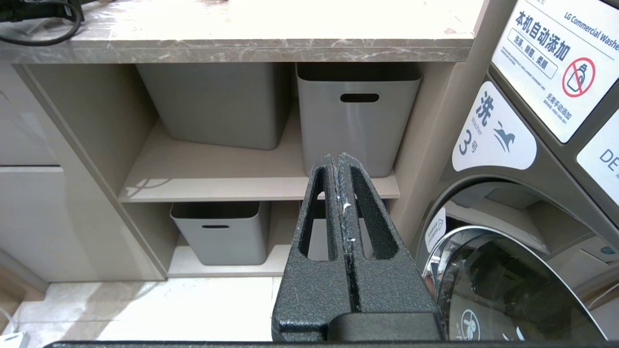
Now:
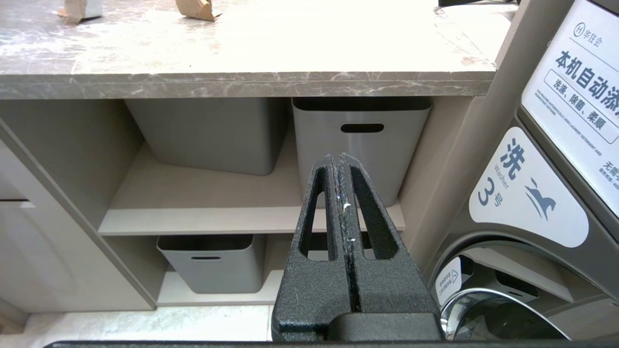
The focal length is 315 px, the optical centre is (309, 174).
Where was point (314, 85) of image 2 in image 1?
[316, 51]
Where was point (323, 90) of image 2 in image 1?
[325, 56]
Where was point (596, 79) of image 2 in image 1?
[541, 30]
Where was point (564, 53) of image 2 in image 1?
[521, 13]
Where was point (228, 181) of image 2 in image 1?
[236, 155]
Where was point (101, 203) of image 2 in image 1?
[120, 172]
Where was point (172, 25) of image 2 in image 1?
[193, 2]
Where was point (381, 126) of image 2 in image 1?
[376, 96]
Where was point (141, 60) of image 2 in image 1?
[167, 29]
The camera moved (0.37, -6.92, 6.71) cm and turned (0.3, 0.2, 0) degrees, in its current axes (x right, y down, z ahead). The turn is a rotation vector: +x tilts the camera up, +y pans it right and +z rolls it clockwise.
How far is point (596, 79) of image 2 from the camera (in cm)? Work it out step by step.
Match in image 1: (541, 30)
Lens distortion: too large to triangulate
Estimated depth ~ 25.2 cm
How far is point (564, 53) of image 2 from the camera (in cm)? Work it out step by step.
Match in image 1: (521, 13)
Lens distortion: small
Without the rotation = (521, 13) rotated by (-0.3, -0.2, 0) degrees = (519, 15)
Disparity in x = 519 - 564 = -45 px
Pixels from centre = 519 - 309 = 210 px
Depth = (focal length * move right - pixels from centre * move ahead) / disparity = (315 * 0.37 - 210 * 6.71) / (-45) = (116.55 - 1409.1) / (-45) = -1292.55 / (-45) = 28.7 cm
